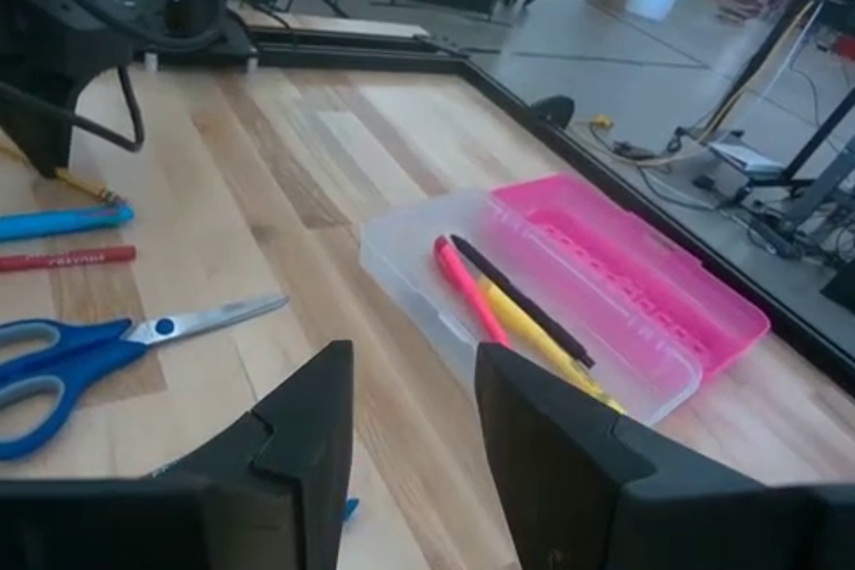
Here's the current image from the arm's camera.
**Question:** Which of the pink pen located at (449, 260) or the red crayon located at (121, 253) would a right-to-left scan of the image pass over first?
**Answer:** The pink pen

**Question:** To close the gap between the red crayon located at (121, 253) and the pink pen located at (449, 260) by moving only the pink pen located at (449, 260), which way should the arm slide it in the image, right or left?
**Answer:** Left

